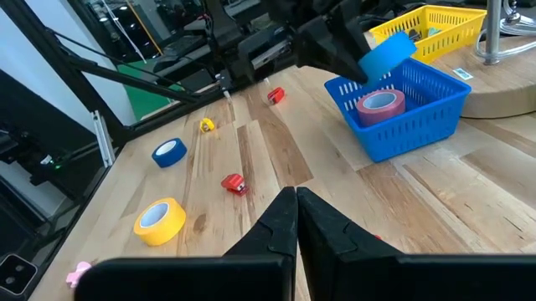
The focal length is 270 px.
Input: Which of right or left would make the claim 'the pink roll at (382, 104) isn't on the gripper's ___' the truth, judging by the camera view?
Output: left
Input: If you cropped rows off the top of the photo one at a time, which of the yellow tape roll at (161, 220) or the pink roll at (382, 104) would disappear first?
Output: the pink roll
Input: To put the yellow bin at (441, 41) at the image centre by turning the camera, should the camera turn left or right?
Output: right
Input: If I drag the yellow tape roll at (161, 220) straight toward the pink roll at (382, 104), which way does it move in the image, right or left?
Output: right
